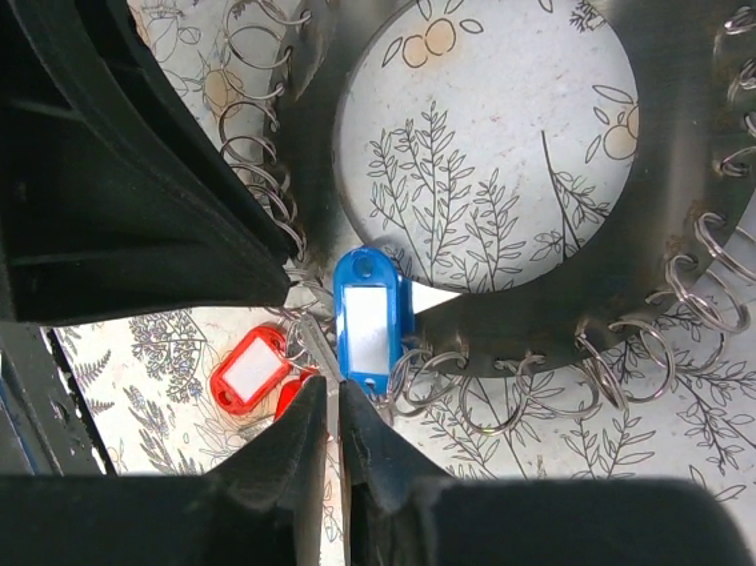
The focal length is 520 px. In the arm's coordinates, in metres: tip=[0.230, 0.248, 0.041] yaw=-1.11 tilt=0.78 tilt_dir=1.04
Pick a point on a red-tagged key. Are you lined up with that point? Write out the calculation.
Red-tagged key: at (256, 365)
Spot straight below the gripper: (368, 366)
Gap right in the image ≈ -0.054 m
Gap up in the image ≈ -0.011 m
Image right, in the arm's axes = (cos(yaw), sin(yaw)) = (cos(-1.11), sin(-1.11)) = (0.445, -0.896)
Image up, in the arm's axes = (-sin(yaw), cos(yaw)) = (0.896, 0.445)
Move = gap right * image right + gap up * image up = -0.054 * (0.445, -0.896) + (-0.011) * (0.896, 0.445) = (-0.034, 0.043) m
Target = tip + move = (0.230, 0.248) + (-0.034, 0.043) = (0.196, 0.291) m
Distance to move = sqrt((-0.034)^2 + 0.043^2) = 0.055 m
Lined up (within 0.02 m)? 0.055 >= 0.02, so no
